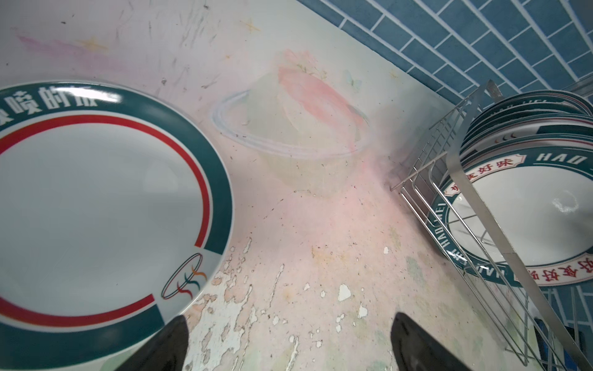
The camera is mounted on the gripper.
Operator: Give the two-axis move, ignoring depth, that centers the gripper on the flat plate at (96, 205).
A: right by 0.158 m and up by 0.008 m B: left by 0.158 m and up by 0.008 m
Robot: B
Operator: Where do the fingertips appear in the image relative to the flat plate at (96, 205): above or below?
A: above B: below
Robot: B
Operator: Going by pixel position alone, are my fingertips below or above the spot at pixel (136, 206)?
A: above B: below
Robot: B
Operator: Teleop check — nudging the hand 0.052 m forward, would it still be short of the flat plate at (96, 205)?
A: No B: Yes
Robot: B
